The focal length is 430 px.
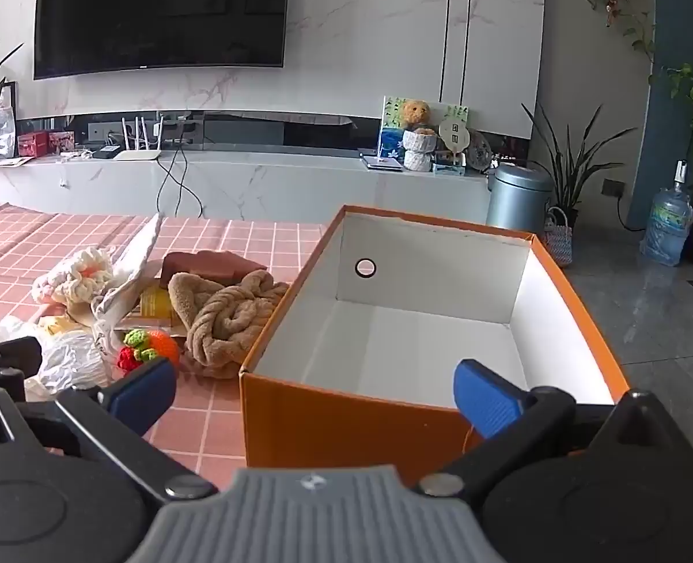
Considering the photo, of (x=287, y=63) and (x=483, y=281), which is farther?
(x=287, y=63)

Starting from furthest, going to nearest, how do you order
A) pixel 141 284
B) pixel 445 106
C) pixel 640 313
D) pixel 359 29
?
pixel 445 106, pixel 359 29, pixel 640 313, pixel 141 284

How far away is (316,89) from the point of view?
1.73 metres

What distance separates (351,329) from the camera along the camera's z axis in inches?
17.63

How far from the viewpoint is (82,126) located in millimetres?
1692

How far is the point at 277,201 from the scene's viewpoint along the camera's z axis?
1681mm

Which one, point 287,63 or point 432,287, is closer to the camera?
point 432,287

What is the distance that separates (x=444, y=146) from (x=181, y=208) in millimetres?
1133

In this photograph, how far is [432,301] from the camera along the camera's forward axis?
482mm

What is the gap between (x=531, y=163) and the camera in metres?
1.91

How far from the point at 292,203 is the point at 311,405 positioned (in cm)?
154.9

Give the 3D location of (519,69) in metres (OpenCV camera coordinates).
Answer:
(0.820, -0.963, 1.718)

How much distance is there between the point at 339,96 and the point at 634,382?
5.154ft

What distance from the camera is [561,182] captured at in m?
1.80

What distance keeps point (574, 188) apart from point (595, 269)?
385 millimetres

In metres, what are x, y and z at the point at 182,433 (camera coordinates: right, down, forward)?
(-0.121, 0.115, 0.294)

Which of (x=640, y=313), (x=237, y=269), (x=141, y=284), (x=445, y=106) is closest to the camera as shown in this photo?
(x=141, y=284)

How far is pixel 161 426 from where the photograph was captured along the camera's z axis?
11.67 inches

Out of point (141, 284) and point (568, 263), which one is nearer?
point (141, 284)

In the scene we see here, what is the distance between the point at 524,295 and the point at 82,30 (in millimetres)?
1996

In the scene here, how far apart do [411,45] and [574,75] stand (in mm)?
858

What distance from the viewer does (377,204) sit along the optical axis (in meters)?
1.71

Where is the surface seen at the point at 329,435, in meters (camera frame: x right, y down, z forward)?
(-0.007, 0.075, 0.201)
